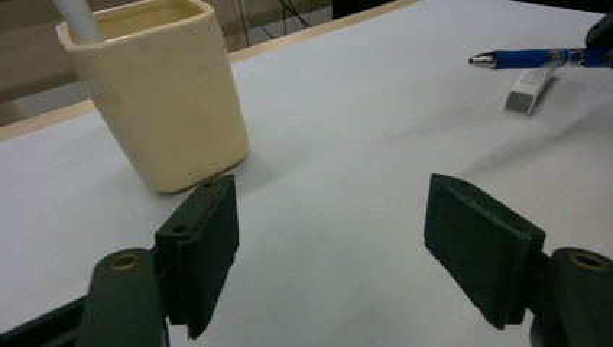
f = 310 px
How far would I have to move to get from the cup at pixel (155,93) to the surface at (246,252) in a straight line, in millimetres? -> ~106 mm
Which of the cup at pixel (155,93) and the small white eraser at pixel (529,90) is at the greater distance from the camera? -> the small white eraser
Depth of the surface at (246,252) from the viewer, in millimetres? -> ~189 mm
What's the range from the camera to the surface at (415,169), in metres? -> ~0.23 m
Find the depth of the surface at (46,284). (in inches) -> ~7 in
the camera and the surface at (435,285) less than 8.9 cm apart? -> no
